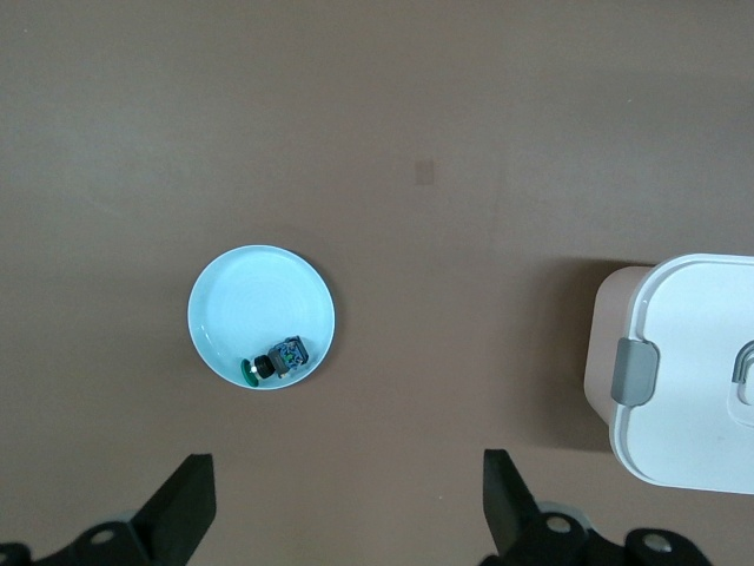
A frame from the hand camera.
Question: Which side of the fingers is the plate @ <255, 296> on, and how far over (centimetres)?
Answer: 15.1 centimetres left

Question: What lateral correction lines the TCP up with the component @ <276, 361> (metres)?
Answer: 0.120 metres left

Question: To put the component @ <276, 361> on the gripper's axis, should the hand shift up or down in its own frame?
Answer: Down

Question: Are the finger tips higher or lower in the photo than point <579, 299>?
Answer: Lower

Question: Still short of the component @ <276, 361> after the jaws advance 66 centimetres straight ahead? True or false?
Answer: False

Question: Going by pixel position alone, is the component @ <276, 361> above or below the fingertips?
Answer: Above

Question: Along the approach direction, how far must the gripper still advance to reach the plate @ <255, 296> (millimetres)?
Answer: 422 millimetres

